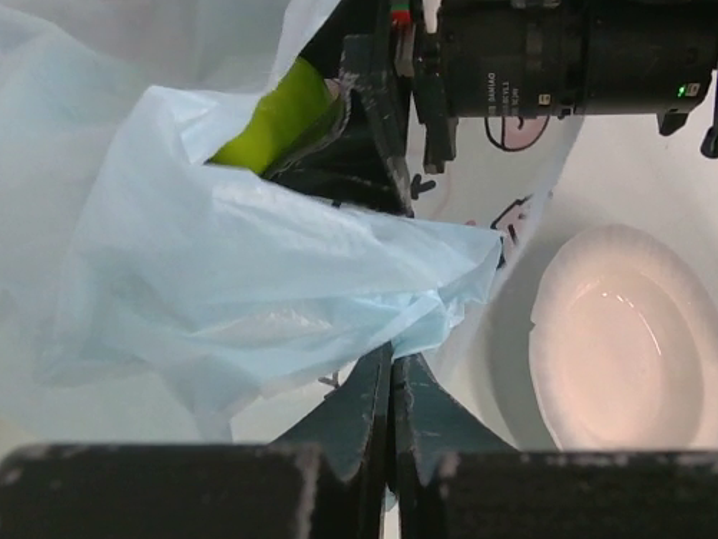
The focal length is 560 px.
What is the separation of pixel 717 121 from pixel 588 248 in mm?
216

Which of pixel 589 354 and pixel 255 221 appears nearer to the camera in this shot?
pixel 255 221

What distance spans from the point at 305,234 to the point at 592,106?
0.511ft

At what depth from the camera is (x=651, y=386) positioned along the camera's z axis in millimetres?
431

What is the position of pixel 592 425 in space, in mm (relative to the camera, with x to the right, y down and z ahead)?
(171, 113, 396)

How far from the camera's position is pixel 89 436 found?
0.914 feet

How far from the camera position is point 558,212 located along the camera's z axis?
0.444m

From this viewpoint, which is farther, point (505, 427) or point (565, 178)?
point (565, 178)

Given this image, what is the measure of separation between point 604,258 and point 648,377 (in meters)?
0.107

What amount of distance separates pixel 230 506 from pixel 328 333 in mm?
103

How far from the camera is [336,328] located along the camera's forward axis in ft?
0.445

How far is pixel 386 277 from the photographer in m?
0.132

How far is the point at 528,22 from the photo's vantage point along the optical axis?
21.6 centimetres

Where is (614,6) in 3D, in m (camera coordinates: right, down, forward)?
(0.095, -0.098, 0.203)

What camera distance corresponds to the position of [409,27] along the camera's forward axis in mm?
205

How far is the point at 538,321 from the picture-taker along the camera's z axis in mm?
373

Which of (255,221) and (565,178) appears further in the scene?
(565,178)
